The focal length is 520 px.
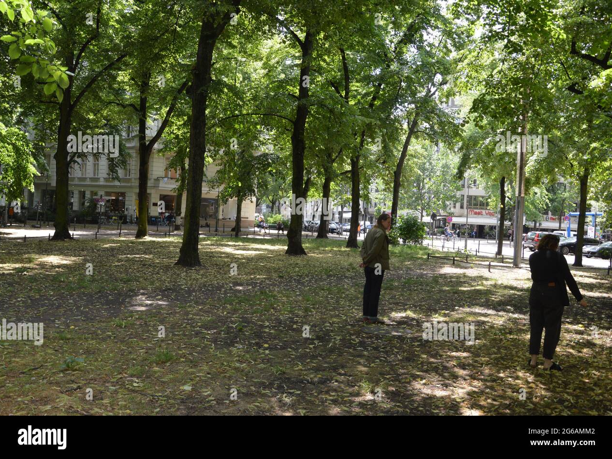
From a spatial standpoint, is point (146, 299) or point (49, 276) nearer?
point (146, 299)

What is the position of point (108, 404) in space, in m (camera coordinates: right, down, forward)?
(-1.96, 1.75, 5.16)

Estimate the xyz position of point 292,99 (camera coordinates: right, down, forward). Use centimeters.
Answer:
(-61, -576, 2303)

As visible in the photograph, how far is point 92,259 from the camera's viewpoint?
18.2m

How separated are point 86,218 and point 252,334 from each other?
1769 inches

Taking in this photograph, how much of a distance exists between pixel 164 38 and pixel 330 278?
32.6ft

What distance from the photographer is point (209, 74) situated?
17.6 meters

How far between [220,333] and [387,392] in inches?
137

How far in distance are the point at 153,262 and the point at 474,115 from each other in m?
20.1

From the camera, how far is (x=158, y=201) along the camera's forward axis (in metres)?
54.8

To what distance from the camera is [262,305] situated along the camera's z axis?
36.5 ft

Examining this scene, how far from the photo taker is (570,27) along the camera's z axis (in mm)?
14282

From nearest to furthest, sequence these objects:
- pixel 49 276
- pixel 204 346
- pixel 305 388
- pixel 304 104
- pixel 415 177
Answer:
pixel 305 388 → pixel 204 346 → pixel 49 276 → pixel 304 104 → pixel 415 177

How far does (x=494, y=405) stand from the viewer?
5.68m

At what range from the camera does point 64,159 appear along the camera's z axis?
76.1ft

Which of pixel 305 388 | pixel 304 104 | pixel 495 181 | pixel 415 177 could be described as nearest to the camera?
pixel 305 388

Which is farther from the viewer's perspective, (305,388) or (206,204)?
(206,204)

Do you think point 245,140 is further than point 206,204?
No

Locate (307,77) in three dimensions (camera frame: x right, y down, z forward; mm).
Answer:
(75, -6622, 22531)

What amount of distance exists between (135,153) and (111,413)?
5358cm

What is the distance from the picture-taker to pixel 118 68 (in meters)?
24.1

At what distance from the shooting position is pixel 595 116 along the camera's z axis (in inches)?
515

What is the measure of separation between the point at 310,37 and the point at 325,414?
19.7 m
